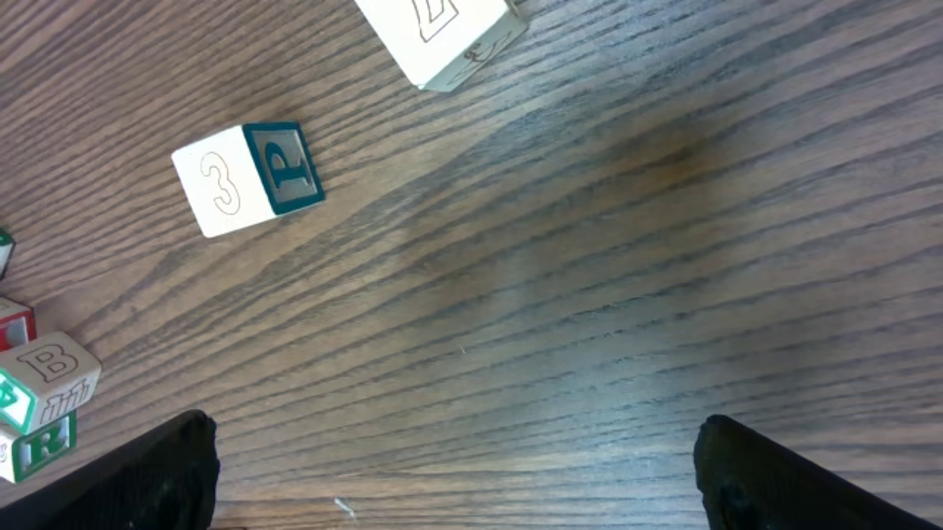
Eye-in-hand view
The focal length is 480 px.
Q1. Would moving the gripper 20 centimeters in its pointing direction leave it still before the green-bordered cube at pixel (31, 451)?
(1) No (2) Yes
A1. 1

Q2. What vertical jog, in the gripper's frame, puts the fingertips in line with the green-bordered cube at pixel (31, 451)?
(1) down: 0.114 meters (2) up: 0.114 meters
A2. 1

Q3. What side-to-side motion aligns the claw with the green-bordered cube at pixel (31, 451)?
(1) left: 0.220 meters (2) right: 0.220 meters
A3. 1

